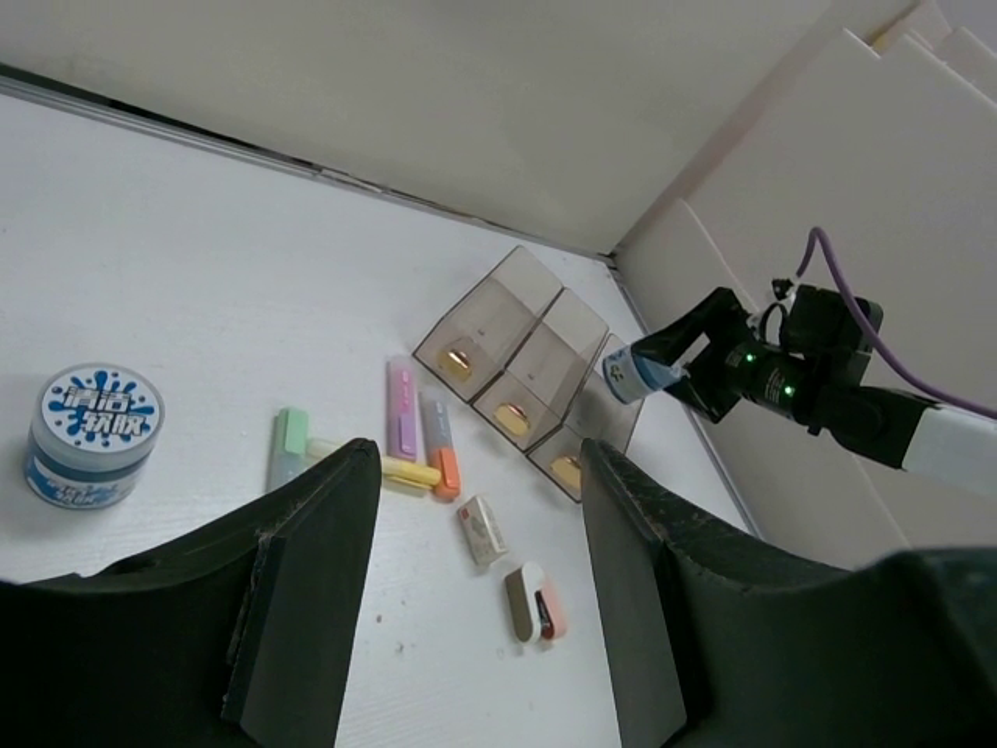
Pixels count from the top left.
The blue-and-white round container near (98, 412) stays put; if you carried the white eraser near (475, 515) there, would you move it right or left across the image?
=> Left
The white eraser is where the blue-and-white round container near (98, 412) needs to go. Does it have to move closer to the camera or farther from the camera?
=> Farther
